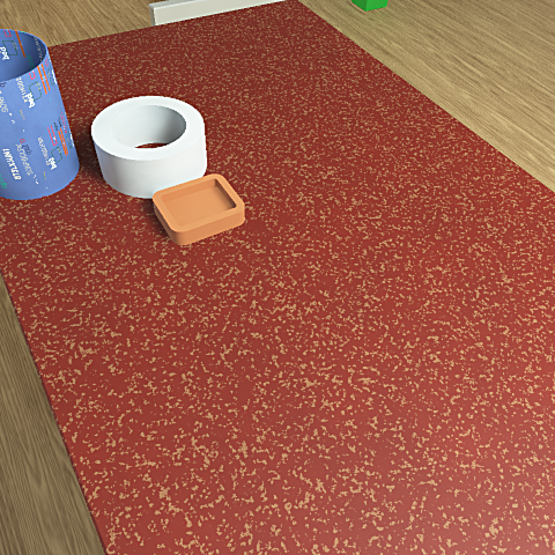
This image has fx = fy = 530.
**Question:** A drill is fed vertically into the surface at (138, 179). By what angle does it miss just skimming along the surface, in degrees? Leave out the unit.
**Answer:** 0

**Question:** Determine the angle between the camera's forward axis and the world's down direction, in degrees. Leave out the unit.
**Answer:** 40

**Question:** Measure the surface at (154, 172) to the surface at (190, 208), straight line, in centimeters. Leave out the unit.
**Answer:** 4.8

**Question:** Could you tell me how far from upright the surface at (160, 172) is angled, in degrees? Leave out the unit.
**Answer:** 0

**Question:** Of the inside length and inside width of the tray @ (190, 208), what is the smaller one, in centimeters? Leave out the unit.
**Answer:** 4.8

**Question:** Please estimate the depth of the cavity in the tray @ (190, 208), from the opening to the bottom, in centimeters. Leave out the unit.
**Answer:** 1.0

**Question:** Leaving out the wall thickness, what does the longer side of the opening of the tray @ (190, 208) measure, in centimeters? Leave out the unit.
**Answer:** 6.1

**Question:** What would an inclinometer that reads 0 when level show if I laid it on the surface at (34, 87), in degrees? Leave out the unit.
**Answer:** 89

